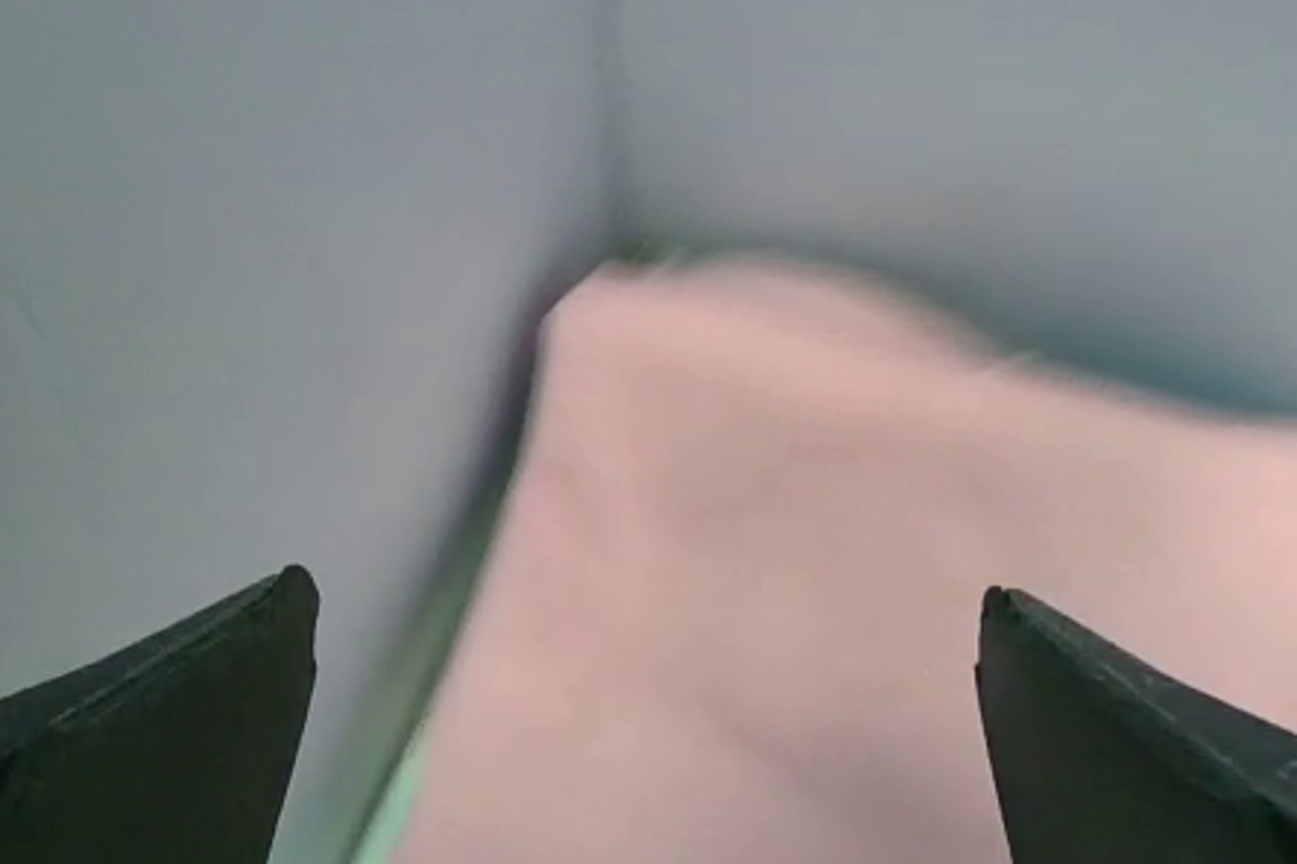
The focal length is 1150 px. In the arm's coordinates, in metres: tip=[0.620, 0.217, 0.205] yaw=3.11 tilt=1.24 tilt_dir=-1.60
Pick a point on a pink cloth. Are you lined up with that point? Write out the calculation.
Pink cloth: at (709, 803)
Spot straight below the gripper: (681, 758)
Error right in the picture ~ 0.008 m
Error up in the picture ~ -0.013 m
Picture right, in the arm's axes = (cos(yaw), sin(yaw)) = (cos(3.11), sin(3.11)) = (-1.000, 0.032)
Picture up, in the arm's axes = (-sin(yaw), cos(yaw)) = (-0.032, -1.000)
Move = error right * picture right + error up * picture up = 0.008 * (-1.000, 0.032) + (-0.013) * (-0.032, -1.000) = (-0.008, 0.013) m
New position = tip + move = (0.620, 0.217) + (-0.008, 0.013) = (0.612, 0.230) m
Length of the move = sqrt((-0.008)**2 + 0.013**2) = 0.015 m
Lined up (within 0.02 m)? 0.015 < 0.02, so yes
